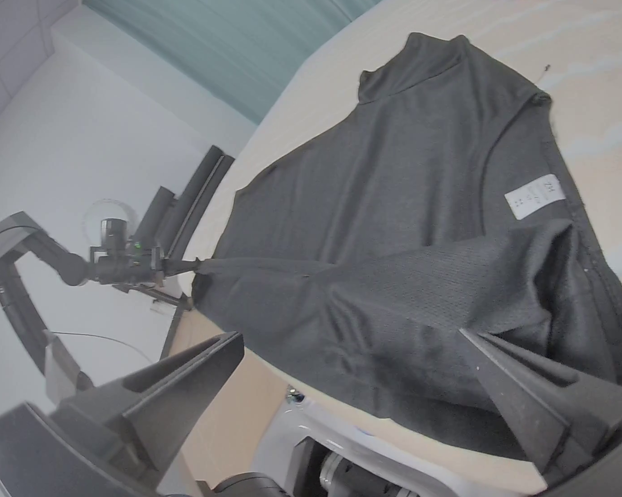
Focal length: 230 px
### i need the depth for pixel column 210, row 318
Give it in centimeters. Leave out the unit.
40.4

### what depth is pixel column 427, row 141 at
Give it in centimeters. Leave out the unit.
17.8

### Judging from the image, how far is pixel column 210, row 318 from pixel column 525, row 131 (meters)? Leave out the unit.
0.487

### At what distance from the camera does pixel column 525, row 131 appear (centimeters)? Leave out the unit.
10.8

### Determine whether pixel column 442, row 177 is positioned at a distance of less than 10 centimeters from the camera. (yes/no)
no

